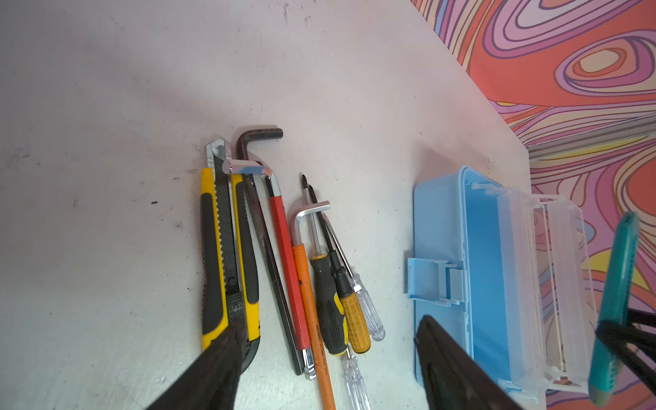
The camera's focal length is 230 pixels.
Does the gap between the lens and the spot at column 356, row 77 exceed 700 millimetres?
no

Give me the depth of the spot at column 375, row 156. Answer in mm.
297

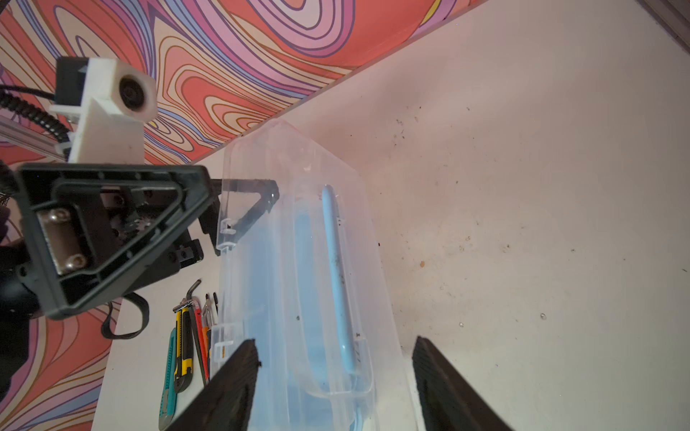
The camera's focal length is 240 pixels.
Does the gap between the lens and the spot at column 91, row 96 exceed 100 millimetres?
yes

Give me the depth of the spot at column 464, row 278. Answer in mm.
294

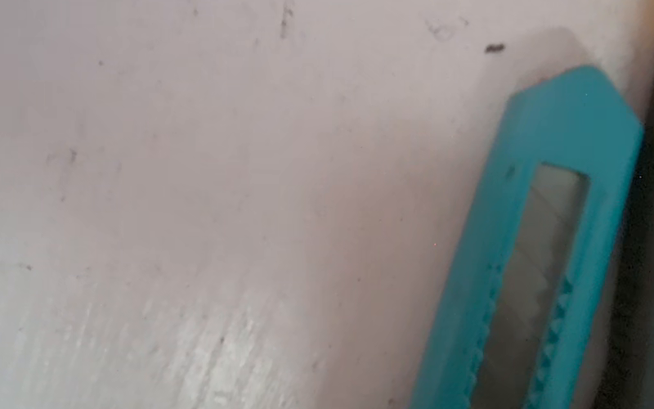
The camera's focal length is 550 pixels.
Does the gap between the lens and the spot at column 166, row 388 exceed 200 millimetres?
no

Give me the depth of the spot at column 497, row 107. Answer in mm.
98

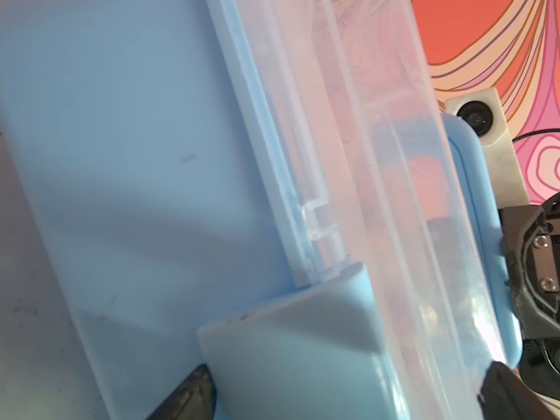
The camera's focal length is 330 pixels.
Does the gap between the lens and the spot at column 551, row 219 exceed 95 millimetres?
yes

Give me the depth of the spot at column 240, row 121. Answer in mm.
89

